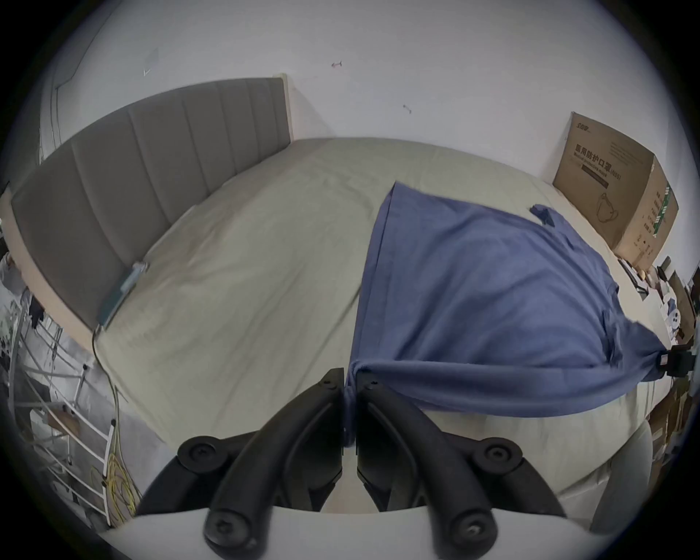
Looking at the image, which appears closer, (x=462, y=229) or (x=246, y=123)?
(x=462, y=229)

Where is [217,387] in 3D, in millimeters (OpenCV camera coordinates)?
(-134, 108, 163)

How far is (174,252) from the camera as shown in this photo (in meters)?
0.31

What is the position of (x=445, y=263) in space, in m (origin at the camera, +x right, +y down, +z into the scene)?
(0.127, -0.023, 0.258)

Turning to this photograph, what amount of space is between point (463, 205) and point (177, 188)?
679 mm

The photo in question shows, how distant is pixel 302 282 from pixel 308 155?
1.951 feet

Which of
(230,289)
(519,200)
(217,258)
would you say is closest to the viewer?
(230,289)

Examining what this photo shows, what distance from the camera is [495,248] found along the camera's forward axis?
27.5 cm

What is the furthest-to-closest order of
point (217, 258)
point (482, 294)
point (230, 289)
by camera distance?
point (217, 258) > point (230, 289) > point (482, 294)

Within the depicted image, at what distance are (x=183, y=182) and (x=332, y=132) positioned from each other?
79.1 cm

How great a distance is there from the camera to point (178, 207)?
1.301 feet

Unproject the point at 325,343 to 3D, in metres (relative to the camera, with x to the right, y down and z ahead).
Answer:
(-0.025, 0.063, 0.199)

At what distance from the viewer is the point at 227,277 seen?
262 mm

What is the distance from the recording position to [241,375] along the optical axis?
0.572 ft

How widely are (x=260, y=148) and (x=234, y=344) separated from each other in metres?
0.80

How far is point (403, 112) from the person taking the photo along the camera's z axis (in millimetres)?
748

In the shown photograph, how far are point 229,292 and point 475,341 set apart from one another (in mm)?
300

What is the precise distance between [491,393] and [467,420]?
0.114ft

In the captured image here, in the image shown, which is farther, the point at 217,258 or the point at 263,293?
the point at 217,258

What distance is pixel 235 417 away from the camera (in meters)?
0.15

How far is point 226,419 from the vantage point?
143 mm

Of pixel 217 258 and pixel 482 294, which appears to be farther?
pixel 217 258

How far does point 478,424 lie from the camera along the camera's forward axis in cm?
13.6
